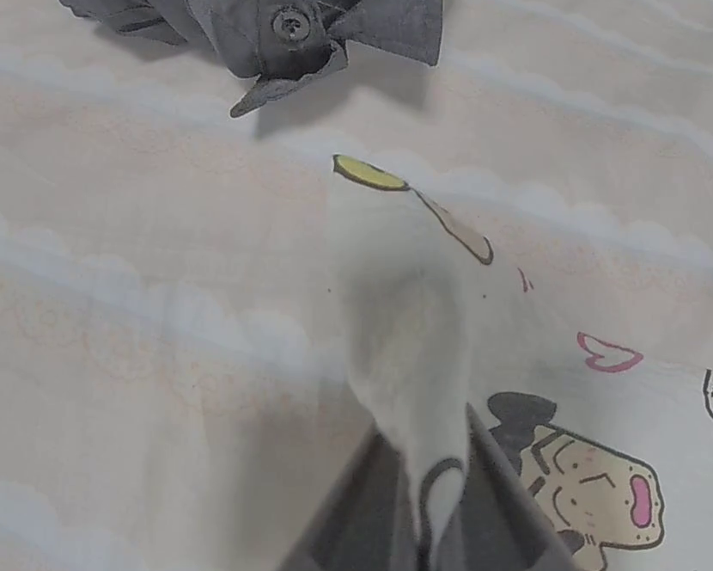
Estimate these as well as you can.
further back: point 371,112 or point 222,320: point 371,112
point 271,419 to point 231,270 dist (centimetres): 4.9
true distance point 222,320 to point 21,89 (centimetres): 14.3
